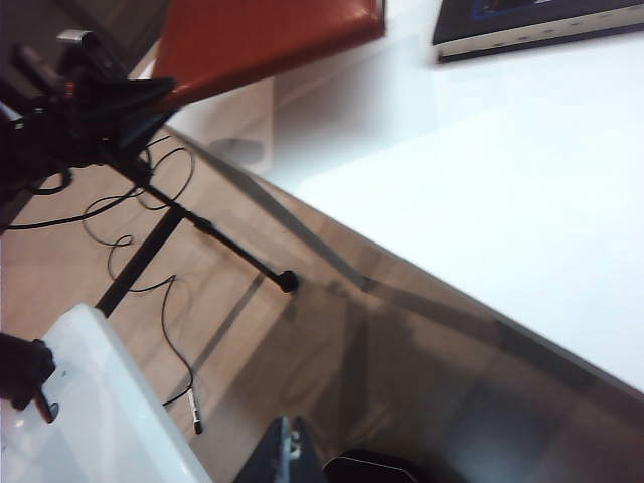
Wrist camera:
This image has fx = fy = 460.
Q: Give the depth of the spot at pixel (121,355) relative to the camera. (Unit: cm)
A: 47.9 cm
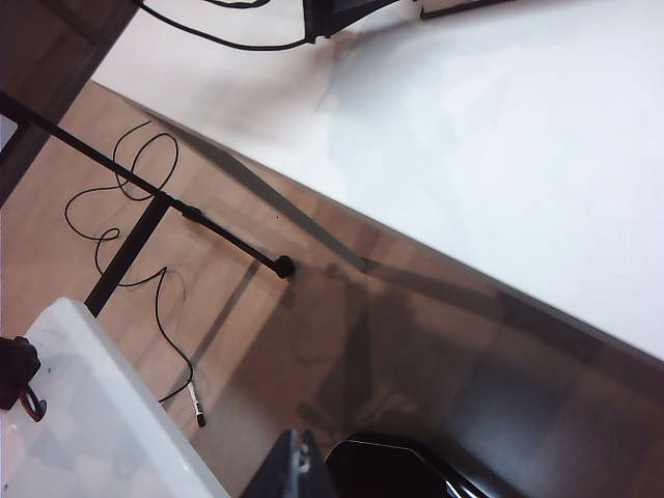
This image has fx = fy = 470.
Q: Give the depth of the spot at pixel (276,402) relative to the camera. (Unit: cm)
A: 119.7 cm
